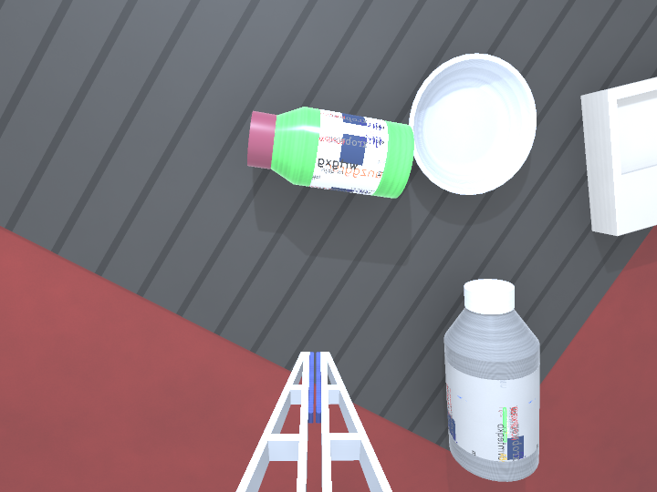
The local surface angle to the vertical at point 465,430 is 27°.
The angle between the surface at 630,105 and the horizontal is 0°.
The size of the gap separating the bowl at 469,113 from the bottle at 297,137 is 0.4 centimeters.
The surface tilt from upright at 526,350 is 51°.
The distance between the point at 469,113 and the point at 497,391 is 17.4 centimeters.
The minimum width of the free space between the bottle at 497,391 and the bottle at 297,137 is 7.5 centimeters.
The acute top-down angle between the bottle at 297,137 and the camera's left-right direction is 8°.
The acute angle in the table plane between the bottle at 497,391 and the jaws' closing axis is 83°.
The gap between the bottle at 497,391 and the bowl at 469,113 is 5.8 centimeters.
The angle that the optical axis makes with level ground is 76°.
